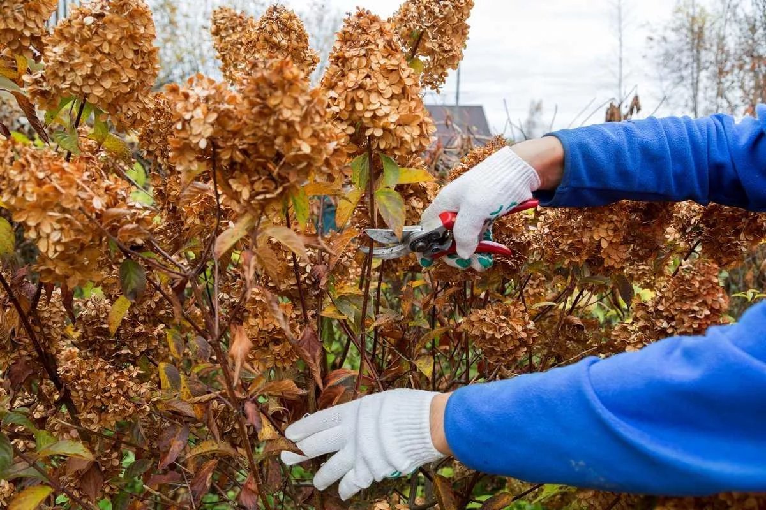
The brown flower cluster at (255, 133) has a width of 6.1 inches.
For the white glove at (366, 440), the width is 3.7 inches.
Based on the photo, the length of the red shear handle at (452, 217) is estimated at 4.7 inches.
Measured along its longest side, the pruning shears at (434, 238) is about 8.9 inches.
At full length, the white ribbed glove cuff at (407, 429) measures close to 3.6 inches.
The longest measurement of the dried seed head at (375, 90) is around 6.2 inches.
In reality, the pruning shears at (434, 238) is 2.0 inches wide.
